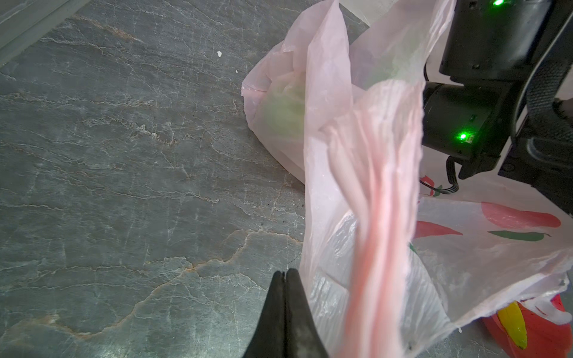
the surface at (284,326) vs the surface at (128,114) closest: the surface at (284,326)
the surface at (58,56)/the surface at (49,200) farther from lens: the surface at (58,56)
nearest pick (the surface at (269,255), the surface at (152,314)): the surface at (152,314)
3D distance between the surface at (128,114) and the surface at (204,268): 18 cm
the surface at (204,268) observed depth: 20 cm
